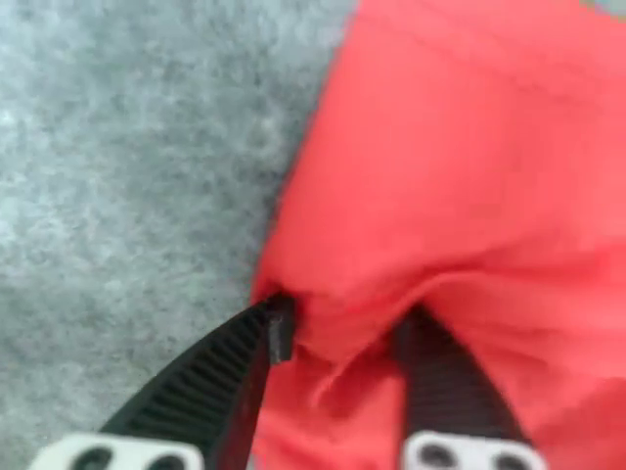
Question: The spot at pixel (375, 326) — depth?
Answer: 113 millimeters.

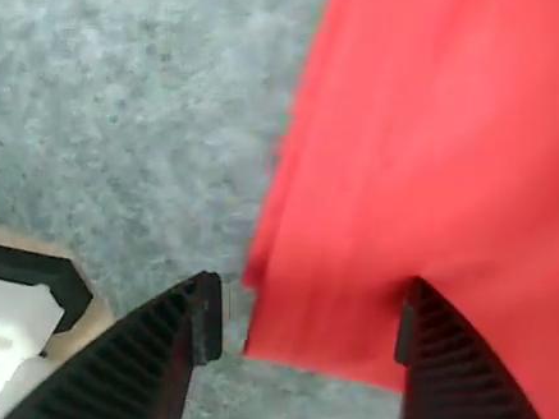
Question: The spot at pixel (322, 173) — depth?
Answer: 124 millimeters.

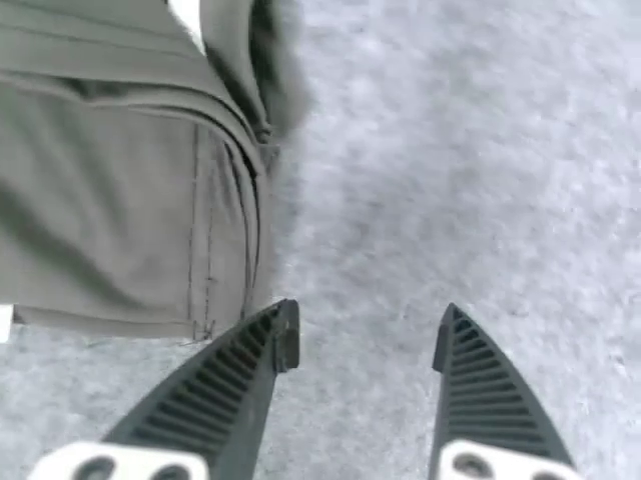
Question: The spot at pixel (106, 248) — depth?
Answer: 163 millimeters.

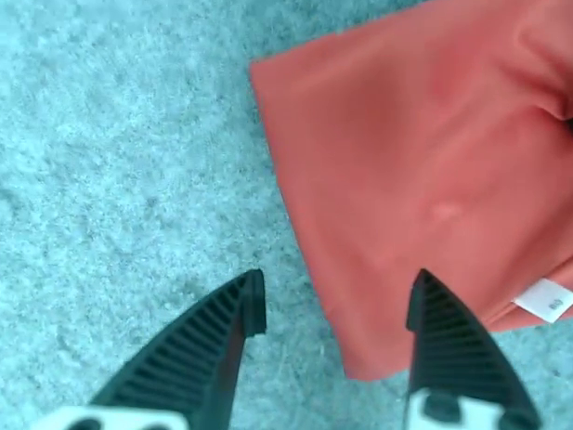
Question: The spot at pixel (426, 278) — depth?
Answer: 121 millimeters.

